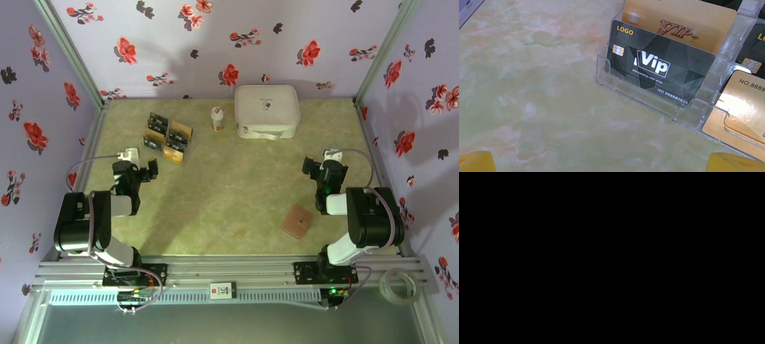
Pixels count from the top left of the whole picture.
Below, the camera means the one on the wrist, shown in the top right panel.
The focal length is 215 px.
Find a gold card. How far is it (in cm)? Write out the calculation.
Location: (679, 19)
Edges: (624, 4), (727, 32)
Apparent span = √((727 − 624)² + (32 − 4)²) = 107 px
Physical span ≈ 8.5 cm
Depth = focal length × physical span ÷ apparent span = 215 × 8.5 ÷ 107 = 17.1 cm
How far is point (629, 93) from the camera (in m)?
0.200
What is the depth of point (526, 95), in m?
0.204
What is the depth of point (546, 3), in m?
0.309
